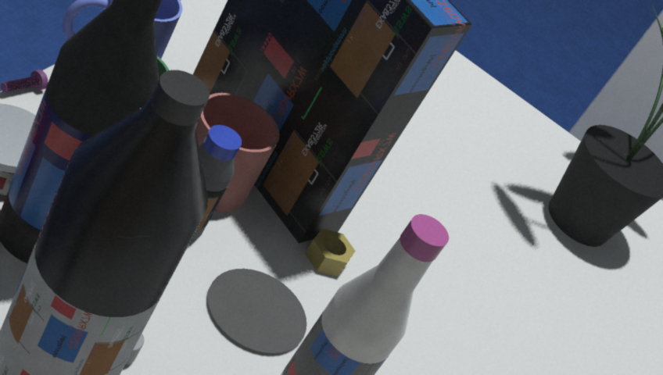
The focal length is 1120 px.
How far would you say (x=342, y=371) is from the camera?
0.84m

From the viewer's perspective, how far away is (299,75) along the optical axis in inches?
40.70

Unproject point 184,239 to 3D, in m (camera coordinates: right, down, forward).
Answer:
(-0.089, 0.032, 0.681)

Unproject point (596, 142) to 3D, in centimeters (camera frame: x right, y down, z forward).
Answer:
(29.7, -5.0, 125.5)

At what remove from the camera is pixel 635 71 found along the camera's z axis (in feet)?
6.89

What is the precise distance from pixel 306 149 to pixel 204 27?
0.29 meters

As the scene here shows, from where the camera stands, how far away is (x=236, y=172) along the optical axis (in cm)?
102.3

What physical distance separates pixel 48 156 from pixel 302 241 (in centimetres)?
30.5

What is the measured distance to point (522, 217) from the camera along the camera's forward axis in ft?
4.18

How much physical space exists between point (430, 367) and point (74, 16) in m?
0.47

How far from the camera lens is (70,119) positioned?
2.682ft

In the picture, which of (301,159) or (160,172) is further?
(301,159)

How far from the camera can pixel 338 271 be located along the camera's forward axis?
41.71 inches

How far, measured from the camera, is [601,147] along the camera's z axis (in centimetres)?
125.3

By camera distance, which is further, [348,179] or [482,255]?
[482,255]

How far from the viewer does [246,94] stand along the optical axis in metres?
1.09

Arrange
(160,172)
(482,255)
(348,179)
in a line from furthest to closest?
1. (482,255)
2. (348,179)
3. (160,172)

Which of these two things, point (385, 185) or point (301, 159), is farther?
point (385, 185)

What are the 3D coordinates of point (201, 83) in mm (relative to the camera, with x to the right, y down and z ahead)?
(-75, -60, 650)

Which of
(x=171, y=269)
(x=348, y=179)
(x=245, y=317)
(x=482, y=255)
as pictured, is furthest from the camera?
(x=482, y=255)

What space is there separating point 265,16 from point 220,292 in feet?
0.87

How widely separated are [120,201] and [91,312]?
0.294ft

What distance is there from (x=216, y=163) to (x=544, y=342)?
39.9 centimetres
